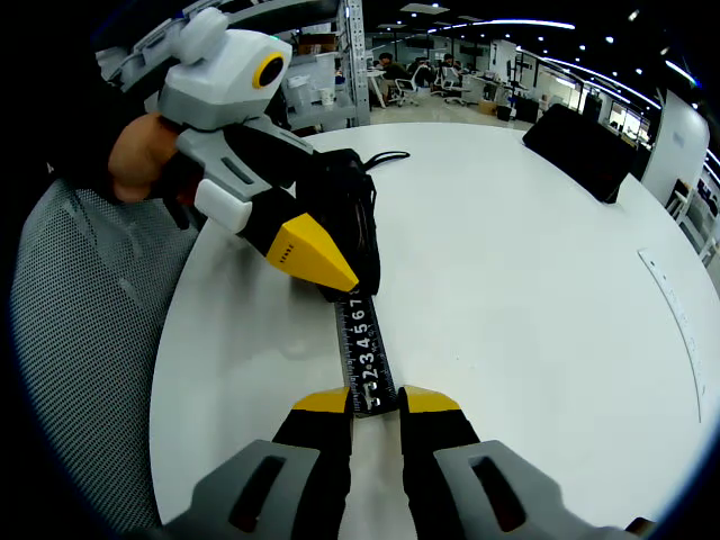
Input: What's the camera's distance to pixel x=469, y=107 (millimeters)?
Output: 3411 millimeters
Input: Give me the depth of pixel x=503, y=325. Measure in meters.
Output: 0.143 meters
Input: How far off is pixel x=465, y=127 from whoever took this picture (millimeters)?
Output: 421 millimeters
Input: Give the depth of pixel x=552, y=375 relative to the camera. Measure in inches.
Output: 4.5 inches
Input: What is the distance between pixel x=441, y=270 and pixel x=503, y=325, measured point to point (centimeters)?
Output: 6.3 centimeters
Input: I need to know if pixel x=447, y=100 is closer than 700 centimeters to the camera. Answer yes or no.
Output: yes
